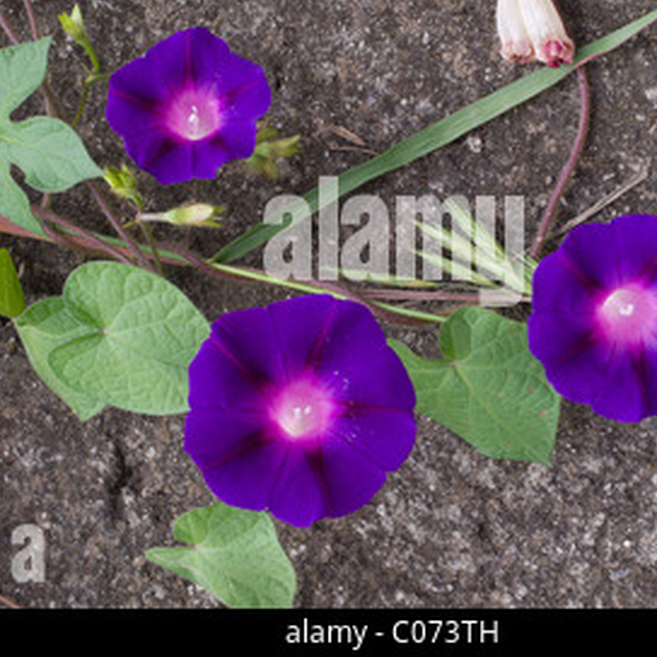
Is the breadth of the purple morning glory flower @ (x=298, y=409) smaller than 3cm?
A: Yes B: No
B

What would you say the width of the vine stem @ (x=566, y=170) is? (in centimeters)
0.3cm

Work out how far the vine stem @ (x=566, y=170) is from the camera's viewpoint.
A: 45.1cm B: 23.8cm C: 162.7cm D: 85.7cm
A

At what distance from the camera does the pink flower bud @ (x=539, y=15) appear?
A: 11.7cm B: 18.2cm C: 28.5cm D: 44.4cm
D

